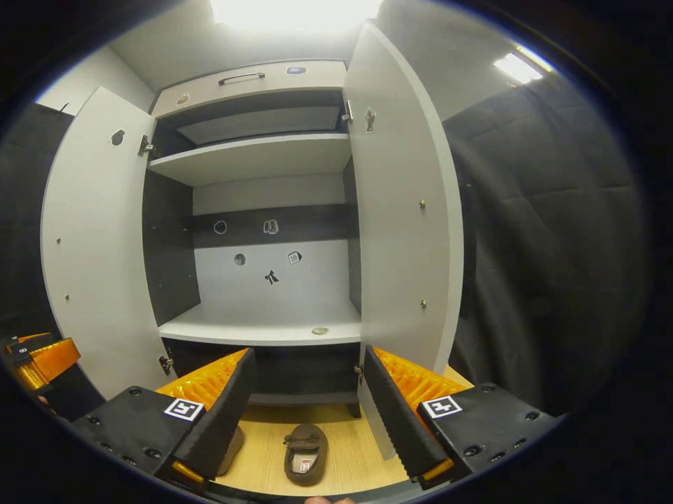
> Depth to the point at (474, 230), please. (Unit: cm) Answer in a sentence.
The camera is separated from the point at (474, 230) by 91.8 centimetres.
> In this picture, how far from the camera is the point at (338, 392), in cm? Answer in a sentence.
The camera sees the point at (338, 392) at a depth of 46.3 centimetres.
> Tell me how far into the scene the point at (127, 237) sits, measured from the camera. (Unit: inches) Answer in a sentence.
In this image, the depth of the point at (127, 237) is roughly 12.2 inches.
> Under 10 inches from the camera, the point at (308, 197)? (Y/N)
N
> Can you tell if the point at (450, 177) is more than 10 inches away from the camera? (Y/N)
N
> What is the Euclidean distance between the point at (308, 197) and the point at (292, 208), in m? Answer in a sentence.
The point at (308, 197) and the point at (292, 208) sit about 0.064 metres from each other.
